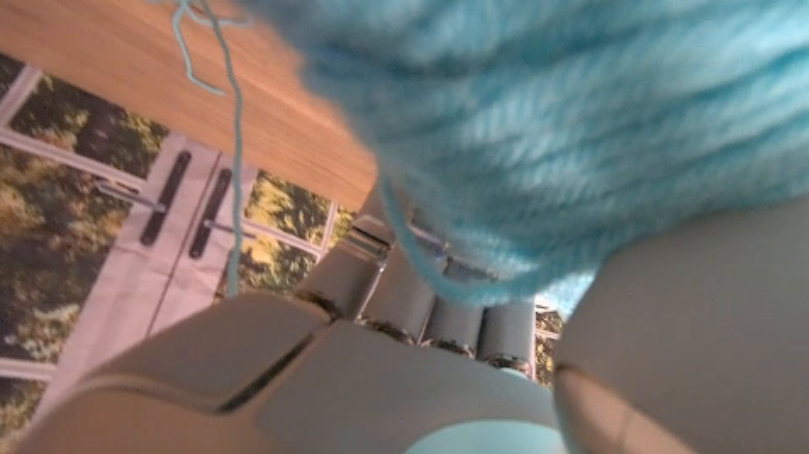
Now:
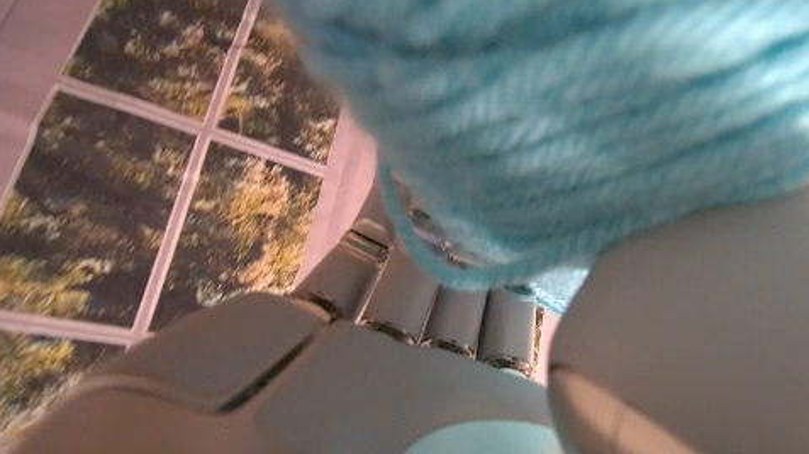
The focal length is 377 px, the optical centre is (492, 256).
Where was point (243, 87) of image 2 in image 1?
out of view
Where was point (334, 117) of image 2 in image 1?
[79, 302]
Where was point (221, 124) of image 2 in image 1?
out of view
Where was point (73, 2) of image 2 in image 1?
out of view
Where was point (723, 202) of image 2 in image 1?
moved
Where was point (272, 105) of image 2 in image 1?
out of view
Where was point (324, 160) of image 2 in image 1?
[54, 357]
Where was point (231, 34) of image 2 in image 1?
out of view
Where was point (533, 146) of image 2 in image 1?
moved
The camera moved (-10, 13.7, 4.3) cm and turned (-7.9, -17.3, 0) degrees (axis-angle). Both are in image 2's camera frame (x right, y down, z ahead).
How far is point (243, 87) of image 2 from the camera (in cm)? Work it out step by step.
Match in image 1: out of view, so can't triangulate
Depth: about 41.6 cm
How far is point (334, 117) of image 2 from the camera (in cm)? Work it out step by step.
Match in image 1: (79, 302)
Lens distortion: small, but non-square pixels can throw off triangulation
Depth: about 45.6 cm
